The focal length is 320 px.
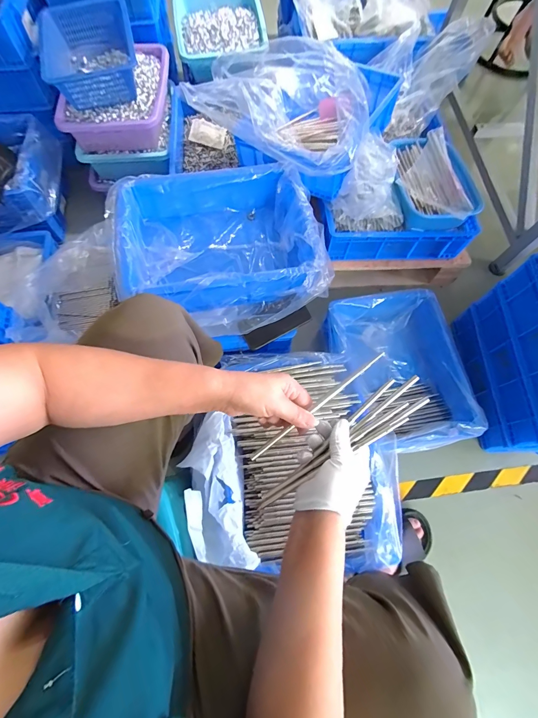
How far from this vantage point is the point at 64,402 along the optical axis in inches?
12.89

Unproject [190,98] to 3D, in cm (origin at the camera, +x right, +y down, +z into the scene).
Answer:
(-19.5, -64.9, 80.0)

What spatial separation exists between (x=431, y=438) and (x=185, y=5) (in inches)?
61.72

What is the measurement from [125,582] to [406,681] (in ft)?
0.982

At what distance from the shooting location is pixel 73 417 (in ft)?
1.127

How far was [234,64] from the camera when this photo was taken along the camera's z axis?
836mm

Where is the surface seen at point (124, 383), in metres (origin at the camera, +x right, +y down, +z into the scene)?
(-0.154, 0.026, 0.342)

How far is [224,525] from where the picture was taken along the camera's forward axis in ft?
1.836

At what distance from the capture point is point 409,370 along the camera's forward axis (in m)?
0.938

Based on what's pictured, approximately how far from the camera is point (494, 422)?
2.706ft

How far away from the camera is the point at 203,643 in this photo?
0.364 m

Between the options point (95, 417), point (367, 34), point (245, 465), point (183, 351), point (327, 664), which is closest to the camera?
point (327, 664)

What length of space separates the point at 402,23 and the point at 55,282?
123.3 centimetres

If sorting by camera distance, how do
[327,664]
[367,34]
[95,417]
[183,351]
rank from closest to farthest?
[327,664], [95,417], [183,351], [367,34]

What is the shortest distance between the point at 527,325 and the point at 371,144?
55.7cm

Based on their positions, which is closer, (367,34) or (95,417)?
(95,417)

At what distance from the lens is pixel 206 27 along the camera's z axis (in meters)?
1.052

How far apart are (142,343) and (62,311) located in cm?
62.0

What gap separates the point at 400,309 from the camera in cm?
95.8

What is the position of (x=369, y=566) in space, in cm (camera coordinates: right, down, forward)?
(17.8, 36.6, 56.5)

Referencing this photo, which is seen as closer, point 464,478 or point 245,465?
point 245,465

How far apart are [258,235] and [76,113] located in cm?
62.2
